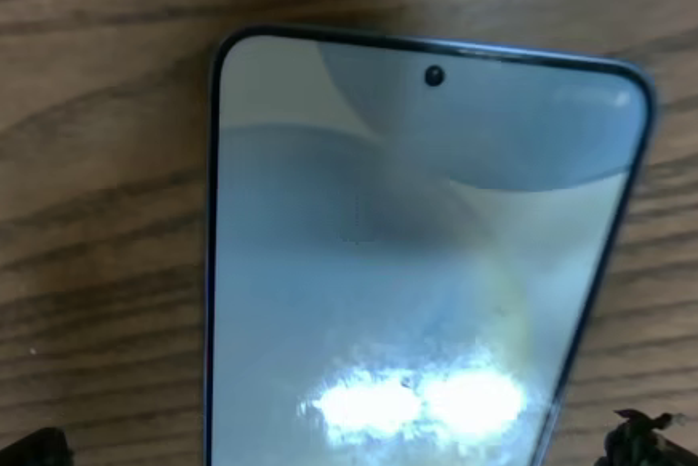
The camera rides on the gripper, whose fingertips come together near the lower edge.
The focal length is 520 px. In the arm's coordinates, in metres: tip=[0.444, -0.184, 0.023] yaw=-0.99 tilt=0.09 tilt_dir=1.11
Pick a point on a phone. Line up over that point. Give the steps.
Phone: pixel (423, 167)
Where the gripper would land: (323, 397)
Offset right in the picture ≈ 0.018 m
Offset up in the picture ≈ 0.051 m
Picture right, in the arm's axes = (cos(yaw), sin(yaw)) = (cos(-0.99), sin(-0.99)) = (0.549, -0.836)
Picture up, in the arm's axes = (-sin(yaw), cos(yaw)) = (0.836, 0.549)
Move = offset right * picture right + offset up * picture up = 0.018 * (0.549, -0.836) + 0.051 * (0.836, 0.549) = (0.053, 0.013) m
Target = tip + move = (0.444, -0.184) + (0.053, 0.013) = (0.497, -0.171) m
Distance to move = sqrt(0.053^2 + 0.013^2) = 0.055 m
Lined up before the move (within 0.02 m)? 0.055 >= 0.02, so no
